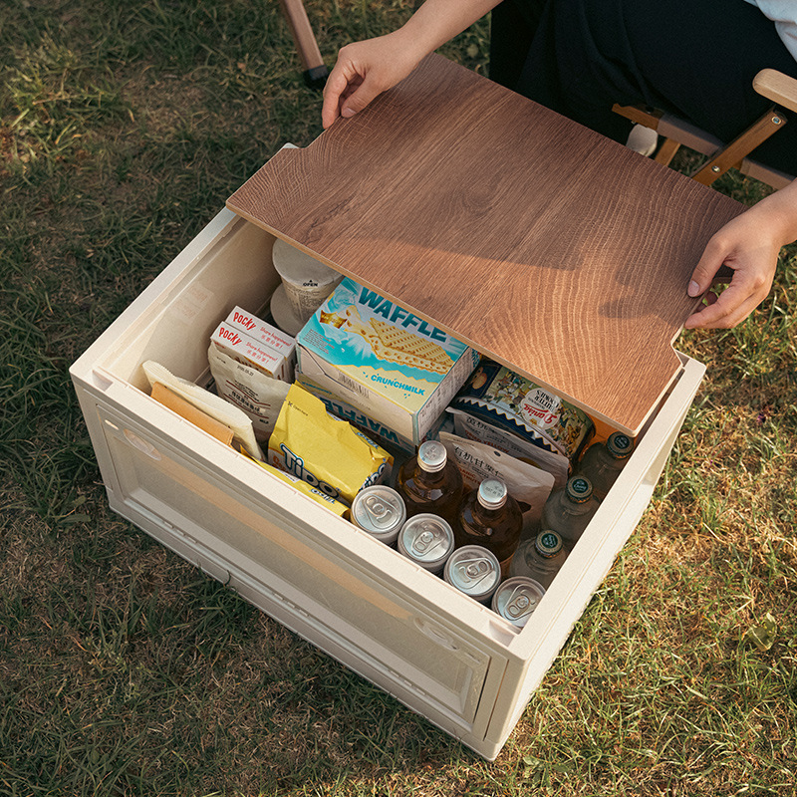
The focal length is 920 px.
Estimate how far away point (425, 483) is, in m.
1.378
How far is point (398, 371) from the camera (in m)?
1.432
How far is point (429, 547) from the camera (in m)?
1.309
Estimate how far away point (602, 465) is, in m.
1.444
